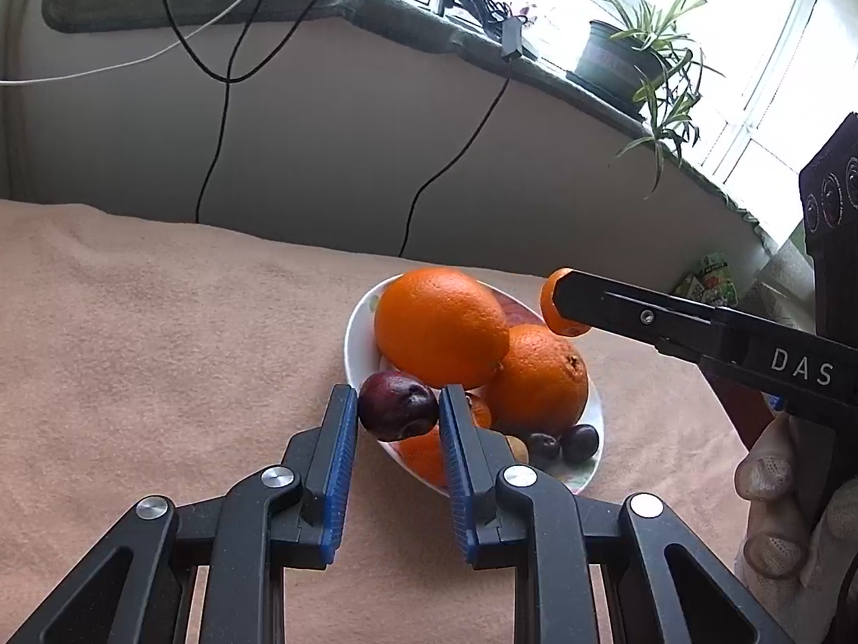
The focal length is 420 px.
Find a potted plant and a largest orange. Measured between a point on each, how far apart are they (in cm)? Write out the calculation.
Potted plant: pixel (616, 65), depth ≈ 47.8 cm
Largest orange: pixel (438, 323), depth ≈ 20.4 cm
Difference across the image ≈ 44.7 cm
Depth difference = 47.8 − 20.4 = 27.4 cm
Distance = √(difference across the image² + depth difference²) = √(44.7² + 27.4²) = 52.4 cm
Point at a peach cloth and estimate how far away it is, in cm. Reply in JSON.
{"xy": [59, 363], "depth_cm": 16.7}
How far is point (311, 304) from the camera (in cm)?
27.7
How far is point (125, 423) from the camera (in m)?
0.166
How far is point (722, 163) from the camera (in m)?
1.570
